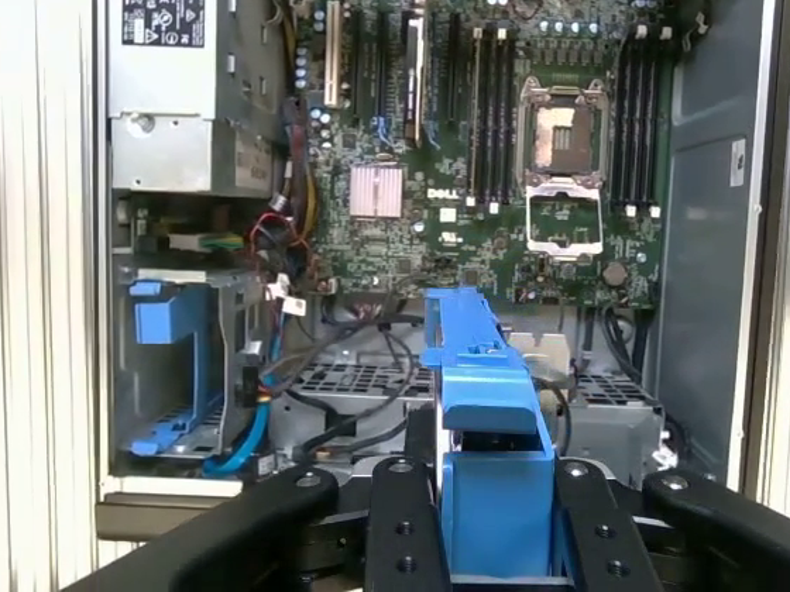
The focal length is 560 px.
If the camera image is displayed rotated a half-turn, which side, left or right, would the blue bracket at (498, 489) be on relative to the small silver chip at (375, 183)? Left
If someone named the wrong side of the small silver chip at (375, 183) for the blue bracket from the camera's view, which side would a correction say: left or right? Right
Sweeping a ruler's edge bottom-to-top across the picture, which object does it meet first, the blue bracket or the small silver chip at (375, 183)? The blue bracket
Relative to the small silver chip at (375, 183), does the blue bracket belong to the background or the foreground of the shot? The foreground
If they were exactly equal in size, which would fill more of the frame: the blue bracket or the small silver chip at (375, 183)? The blue bracket
